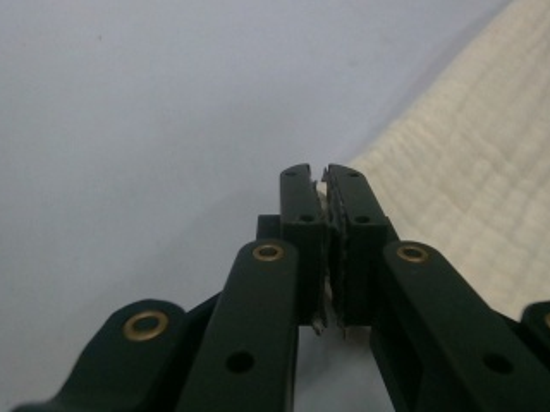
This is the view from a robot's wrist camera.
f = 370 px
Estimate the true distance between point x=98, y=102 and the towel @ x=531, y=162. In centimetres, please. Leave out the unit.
15.6
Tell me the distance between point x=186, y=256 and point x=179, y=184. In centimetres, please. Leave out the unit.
2.5
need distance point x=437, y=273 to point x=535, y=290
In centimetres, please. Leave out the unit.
5.3
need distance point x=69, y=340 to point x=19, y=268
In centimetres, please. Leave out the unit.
2.6
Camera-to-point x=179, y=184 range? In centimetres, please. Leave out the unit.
12.4
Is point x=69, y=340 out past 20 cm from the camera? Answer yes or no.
No
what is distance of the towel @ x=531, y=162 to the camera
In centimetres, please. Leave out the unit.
12.5
